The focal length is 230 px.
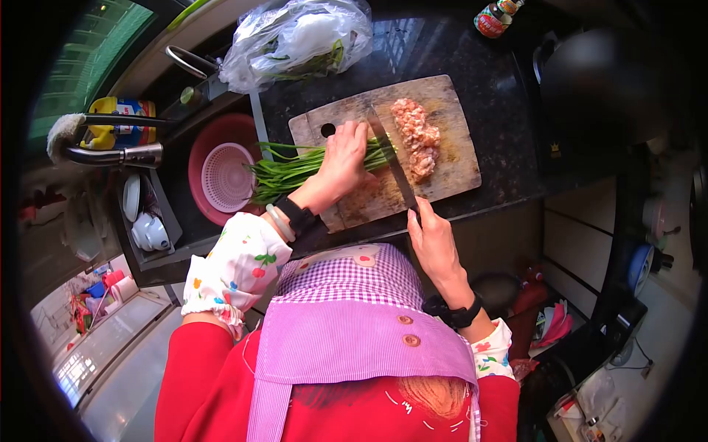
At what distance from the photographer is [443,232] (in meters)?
0.309

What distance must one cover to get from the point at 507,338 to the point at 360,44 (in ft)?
1.846

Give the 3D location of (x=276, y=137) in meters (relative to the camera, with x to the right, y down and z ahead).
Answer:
(-0.183, -0.174, 0.429)

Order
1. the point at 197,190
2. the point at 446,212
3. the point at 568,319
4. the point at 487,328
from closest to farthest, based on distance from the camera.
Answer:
the point at 487,328 < the point at 446,212 < the point at 197,190 < the point at 568,319

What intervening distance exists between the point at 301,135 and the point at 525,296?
1350 mm

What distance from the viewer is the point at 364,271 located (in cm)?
36.2

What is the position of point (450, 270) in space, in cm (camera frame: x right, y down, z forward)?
(12.6, 7.3, 30.3)

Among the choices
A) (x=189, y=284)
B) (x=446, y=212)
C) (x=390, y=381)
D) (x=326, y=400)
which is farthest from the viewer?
(x=446, y=212)

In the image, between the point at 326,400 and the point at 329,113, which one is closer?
the point at 326,400

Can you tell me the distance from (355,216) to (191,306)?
0.336m

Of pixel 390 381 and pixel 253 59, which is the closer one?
pixel 390 381

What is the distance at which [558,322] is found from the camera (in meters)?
0.746

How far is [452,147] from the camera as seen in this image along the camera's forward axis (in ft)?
1.350

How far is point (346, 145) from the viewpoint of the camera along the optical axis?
341 mm

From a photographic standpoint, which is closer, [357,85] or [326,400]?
[326,400]

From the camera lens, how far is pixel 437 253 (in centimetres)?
30.4

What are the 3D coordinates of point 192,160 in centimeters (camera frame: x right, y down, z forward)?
(-51.9, -18.2, 52.4)

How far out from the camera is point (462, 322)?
0.297m

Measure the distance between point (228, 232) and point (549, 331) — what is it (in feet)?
4.487

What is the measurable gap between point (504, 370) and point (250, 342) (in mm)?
354

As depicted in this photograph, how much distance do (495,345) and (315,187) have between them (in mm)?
372

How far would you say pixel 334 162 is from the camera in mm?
333

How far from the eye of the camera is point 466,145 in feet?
1.342
